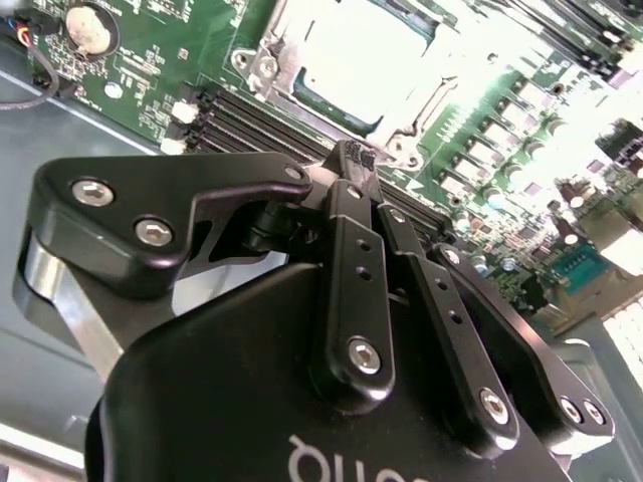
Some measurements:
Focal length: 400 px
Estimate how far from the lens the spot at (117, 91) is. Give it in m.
0.201
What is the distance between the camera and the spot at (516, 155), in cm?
19.3
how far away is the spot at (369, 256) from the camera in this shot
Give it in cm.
9.7
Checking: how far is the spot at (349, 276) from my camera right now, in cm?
8.6
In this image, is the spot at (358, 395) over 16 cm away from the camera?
No
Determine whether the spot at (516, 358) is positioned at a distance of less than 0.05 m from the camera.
No
